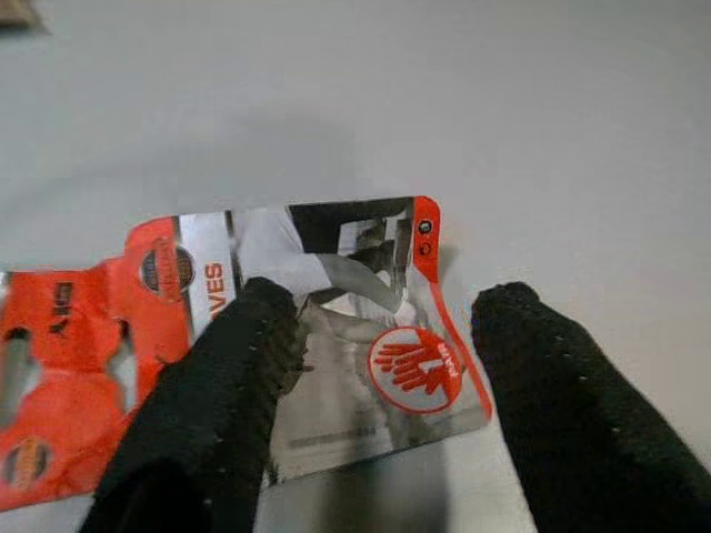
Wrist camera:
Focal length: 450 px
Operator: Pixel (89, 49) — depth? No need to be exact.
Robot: about 18 cm
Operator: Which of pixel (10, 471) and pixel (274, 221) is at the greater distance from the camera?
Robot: pixel (274, 221)
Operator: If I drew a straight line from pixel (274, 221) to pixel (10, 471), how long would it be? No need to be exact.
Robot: about 8 cm
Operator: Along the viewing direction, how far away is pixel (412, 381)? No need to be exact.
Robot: about 11 cm
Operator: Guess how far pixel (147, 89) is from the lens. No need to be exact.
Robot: about 17 cm
